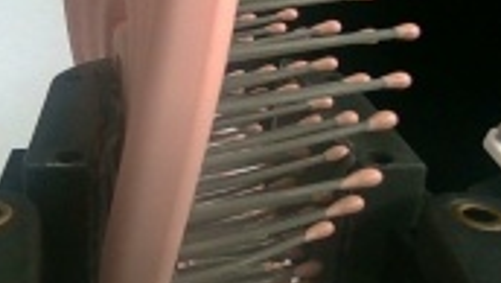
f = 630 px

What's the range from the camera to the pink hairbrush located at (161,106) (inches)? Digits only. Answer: 2.6
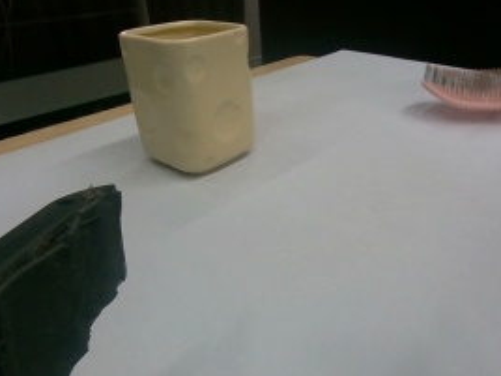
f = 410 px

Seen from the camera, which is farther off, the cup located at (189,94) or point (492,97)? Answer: point (492,97)
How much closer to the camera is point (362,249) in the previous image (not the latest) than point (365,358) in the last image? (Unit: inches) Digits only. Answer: 3.9
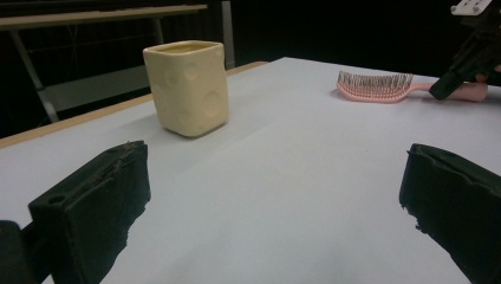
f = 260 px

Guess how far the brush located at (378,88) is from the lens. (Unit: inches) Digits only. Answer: 16.9
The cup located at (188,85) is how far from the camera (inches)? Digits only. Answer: 11.8
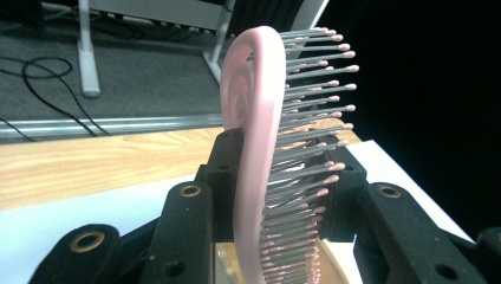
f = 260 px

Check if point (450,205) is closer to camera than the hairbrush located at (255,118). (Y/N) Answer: N
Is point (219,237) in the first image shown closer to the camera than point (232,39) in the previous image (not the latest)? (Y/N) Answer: Y
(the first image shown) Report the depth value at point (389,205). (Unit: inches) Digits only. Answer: 3.3
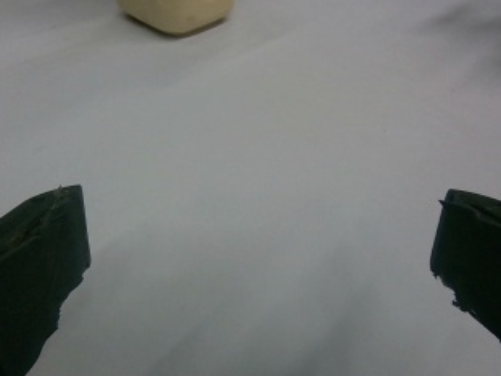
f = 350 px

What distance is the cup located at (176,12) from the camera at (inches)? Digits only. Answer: 10.2
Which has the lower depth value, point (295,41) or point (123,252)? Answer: point (123,252)
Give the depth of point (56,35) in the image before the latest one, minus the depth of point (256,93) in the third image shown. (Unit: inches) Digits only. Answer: 36.5
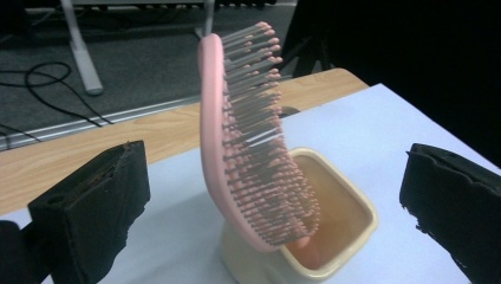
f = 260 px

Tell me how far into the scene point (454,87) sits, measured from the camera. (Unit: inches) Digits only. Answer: 36.2
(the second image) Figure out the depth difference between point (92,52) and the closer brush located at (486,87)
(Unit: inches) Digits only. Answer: 54.8
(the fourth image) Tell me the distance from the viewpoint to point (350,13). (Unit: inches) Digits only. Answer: 47.4
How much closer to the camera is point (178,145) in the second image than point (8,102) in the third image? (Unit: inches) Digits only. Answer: 45.6
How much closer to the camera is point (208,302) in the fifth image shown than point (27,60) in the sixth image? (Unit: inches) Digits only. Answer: 44.4
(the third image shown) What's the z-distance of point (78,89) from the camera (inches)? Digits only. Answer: 60.1
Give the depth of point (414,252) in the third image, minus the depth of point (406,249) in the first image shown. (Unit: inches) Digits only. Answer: 4.0
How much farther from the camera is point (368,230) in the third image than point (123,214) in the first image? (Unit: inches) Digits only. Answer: 5.3
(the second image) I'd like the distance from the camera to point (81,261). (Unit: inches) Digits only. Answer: 3.0
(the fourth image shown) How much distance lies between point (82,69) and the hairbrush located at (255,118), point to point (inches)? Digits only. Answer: 58.4
